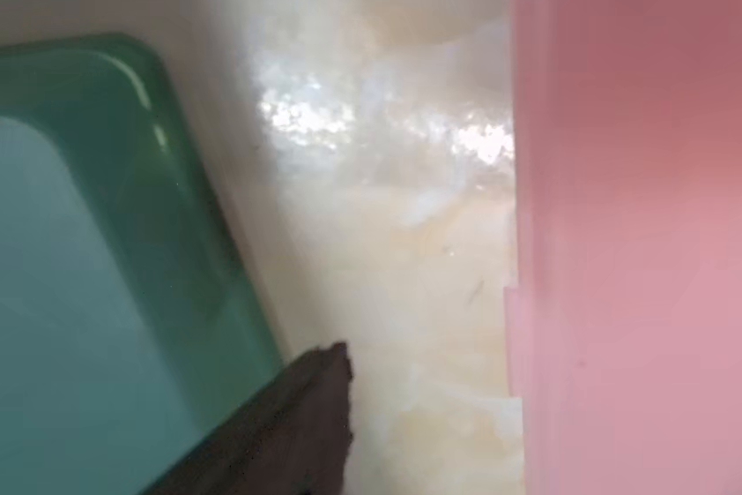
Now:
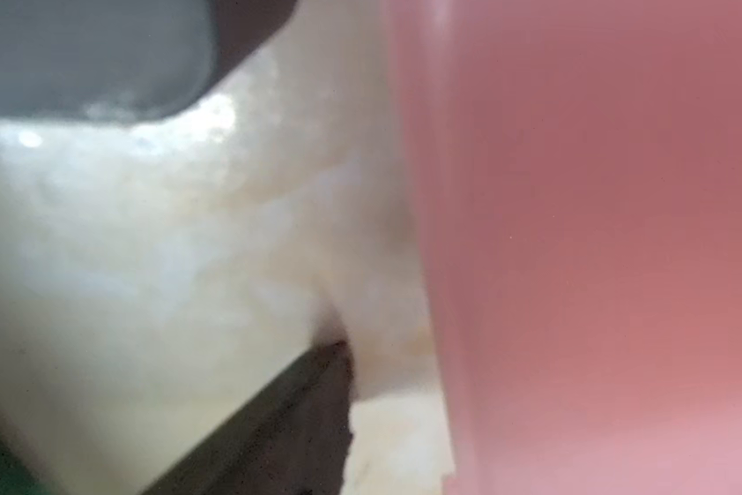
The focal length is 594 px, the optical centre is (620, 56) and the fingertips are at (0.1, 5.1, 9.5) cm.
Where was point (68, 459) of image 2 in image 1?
[265, 246]
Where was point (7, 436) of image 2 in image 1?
[230, 221]
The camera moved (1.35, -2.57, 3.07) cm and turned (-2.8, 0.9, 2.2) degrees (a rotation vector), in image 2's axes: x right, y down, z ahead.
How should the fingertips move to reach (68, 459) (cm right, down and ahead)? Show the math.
In image 1: (265, 246)
Lens distortion: small
With the camera's turn undone = (265, 246) rotated by (2.8, -0.9, -2.2) degrees = (265, 230)
Disparity in y = 230 − 459 = -229 px
Pixels from centre = 230 − 56 = 174 px
Depth = (focal length × move down − pixels from centre × move ahead) ÷ disparity = (594 × (-2.57) − 174 × 3.07) ÷ (-229) = (-1526.58 − 534.18) ÷ (-229) = -2060.76 ÷ (-229) = 9.0 cm
Right of the camera ≈ -8.4 cm
Down from the camera ≈ 5.7 cm
From the fingertips = (right, down, depth) − fingertips = (-8.4, 5.7, 9.0) − (0.1, 5.1, 9.5) = (-8.5, 0.6, -0.5) cm
Would closing now pinch that exact spot? no
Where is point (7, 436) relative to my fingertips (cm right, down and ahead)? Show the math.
In image 1: (230, 221)
Lens distortion: small
With the camera's turn undone = (230, 221) rotated by (2.8, -0.9, -2.2) degrees = (228, 207)
Disparity in y = 207 − 436 = -229 px
Pixels from centre = 207 − 56 = 151 px
Depth = (focal length × move down − pixels from centre × move ahead) ÷ disparity = (594 × (-2.57) − 151 × 3.07) ÷ (-229) = (-1526.58 − 463.57) ÷ (-229) = -1990.15 ÷ (-229) = 8.7 cm
Right of the camera ≈ -9.0 cm
Down from the camera ≈ 5.2 cm
From the fingertips = (right, down, depth) − fingertips = (-9.0, 5.2, 8.7) − (0.1, 5.1, 9.5) = (-9.1, 0.1, -0.8) cm
Would closing now pinch that exact spot? no
